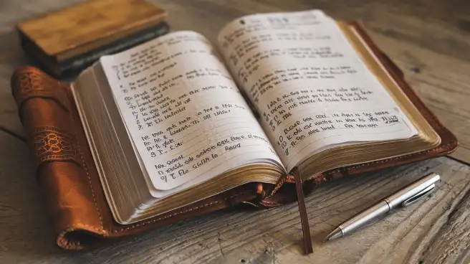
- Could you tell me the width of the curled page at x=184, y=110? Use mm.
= 157
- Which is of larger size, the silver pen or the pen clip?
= silver pen
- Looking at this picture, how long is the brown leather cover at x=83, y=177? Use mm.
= 398
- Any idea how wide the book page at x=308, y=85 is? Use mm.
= 131
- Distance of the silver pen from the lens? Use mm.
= 816
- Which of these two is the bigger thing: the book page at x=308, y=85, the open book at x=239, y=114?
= open book
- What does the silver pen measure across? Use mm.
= 12
